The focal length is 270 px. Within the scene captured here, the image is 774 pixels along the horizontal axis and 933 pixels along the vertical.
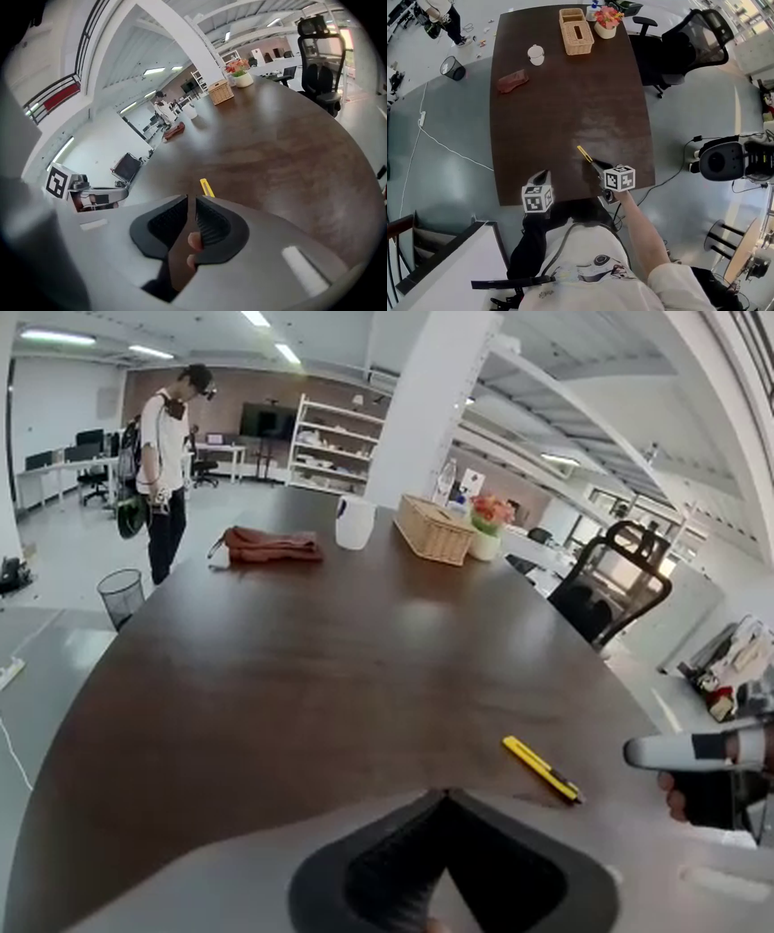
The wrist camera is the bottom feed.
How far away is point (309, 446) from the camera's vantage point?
5.05 meters

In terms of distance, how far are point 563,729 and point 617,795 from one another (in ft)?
0.34

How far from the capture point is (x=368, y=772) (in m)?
0.19

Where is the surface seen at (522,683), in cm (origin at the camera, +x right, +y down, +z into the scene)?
(18.6, 8.1, 33.3)

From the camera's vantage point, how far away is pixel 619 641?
374.7 centimetres

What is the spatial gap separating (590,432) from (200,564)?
1.91m

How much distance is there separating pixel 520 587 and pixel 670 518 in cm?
594.9

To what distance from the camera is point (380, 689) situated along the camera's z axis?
27.1 cm

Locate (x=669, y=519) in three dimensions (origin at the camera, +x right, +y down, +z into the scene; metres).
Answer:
(5.199, -2.253, 3.405)

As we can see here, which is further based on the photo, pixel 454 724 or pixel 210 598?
pixel 210 598

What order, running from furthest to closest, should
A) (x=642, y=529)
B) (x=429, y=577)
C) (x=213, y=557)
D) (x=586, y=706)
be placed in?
(x=642, y=529) → (x=429, y=577) → (x=213, y=557) → (x=586, y=706)

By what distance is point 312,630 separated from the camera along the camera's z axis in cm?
32.6

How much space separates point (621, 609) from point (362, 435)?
18.464 feet

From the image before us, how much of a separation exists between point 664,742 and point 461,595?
0.43 metres

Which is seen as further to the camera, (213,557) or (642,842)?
(213,557)

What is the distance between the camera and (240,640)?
28.6cm

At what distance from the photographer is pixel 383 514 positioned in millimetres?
900

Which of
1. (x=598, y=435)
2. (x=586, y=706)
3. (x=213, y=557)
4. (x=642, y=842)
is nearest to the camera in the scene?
(x=642, y=842)

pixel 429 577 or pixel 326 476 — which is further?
pixel 326 476

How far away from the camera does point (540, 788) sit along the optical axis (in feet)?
0.65

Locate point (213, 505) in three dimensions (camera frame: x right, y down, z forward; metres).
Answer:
(-2.527, -1.708, 3.663)

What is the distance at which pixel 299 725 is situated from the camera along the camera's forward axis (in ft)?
0.71

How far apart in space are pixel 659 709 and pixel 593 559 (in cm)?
213.8
